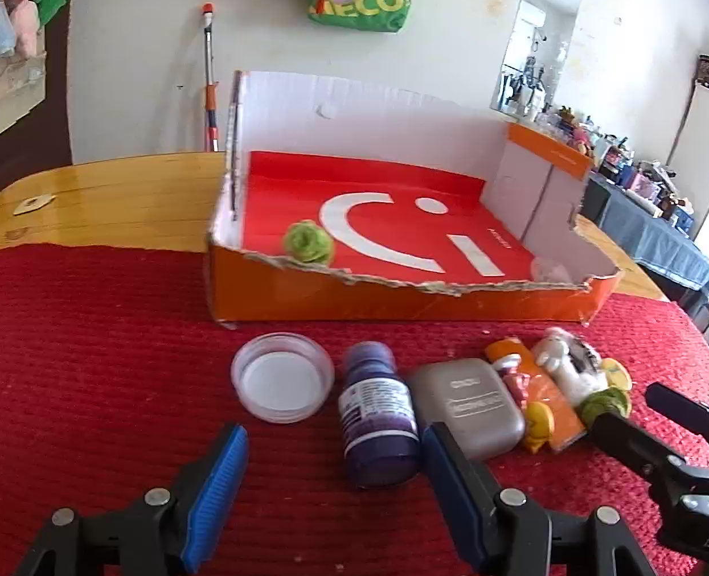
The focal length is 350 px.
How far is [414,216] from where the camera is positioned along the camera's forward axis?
307 mm

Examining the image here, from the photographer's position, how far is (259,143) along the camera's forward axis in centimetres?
29.2

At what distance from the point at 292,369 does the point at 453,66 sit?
138.0 centimetres

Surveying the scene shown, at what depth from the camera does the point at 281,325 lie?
169 mm

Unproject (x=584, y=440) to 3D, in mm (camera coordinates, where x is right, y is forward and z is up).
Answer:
(126, 145, -76)

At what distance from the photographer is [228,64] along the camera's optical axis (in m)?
1.010

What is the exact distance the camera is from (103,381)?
0.121m

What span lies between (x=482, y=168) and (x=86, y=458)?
0.407 metres

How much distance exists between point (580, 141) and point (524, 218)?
1243 mm

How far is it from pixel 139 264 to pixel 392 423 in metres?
0.177

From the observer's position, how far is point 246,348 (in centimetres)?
14.2

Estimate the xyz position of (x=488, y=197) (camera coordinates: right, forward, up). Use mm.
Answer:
(151, 369, 106)

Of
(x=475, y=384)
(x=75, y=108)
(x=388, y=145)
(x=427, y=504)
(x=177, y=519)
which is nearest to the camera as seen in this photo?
(x=177, y=519)

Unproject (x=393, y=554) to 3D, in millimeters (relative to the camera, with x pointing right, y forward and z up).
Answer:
(15, 93, -89)

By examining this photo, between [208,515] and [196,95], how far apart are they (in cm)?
137.6

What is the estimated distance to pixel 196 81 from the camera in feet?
3.376

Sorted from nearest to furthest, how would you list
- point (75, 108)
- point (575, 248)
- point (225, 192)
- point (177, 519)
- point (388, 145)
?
point (177, 519) → point (225, 192) → point (575, 248) → point (388, 145) → point (75, 108)

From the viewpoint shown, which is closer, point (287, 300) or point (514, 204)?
point (287, 300)

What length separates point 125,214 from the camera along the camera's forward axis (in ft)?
0.801

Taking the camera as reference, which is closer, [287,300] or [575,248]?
[287,300]

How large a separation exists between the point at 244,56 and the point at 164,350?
125.7 cm

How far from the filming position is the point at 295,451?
0.119 m

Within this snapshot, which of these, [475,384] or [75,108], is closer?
[475,384]
